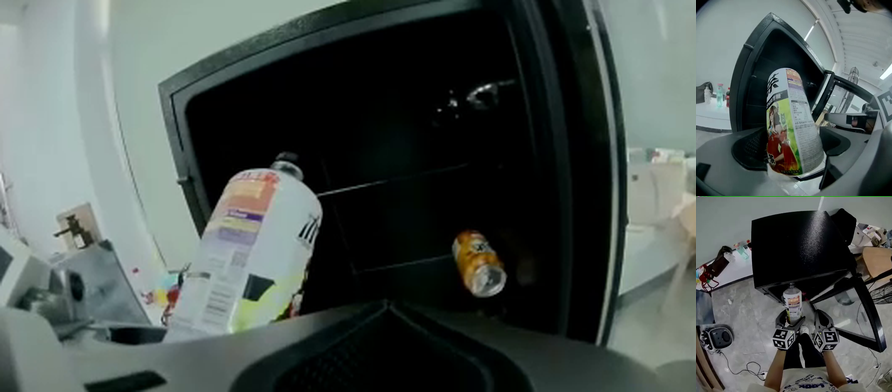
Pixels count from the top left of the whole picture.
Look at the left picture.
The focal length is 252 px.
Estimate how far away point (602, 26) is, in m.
0.120
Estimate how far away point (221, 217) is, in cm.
15.7
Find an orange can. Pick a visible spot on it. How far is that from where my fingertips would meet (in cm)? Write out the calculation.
Where the fingertips would meet: at (371, 294), depth: about 10.7 cm
Orange can: at (478, 263), depth: about 33.5 cm
Ahead = object depth - fingertip depth = 33.5 - 10.7 = 22.8 cm
Right of the fingertips: about 13.6 cm
Down from the fingertips: about 7.0 cm
Straight-line distance = sqrt(ahead^2 + right^2 + down^2) = sqrt(22.8^2 + 13.6^2 + 7.0^2) = 27.5 cm
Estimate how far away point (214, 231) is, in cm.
15.0
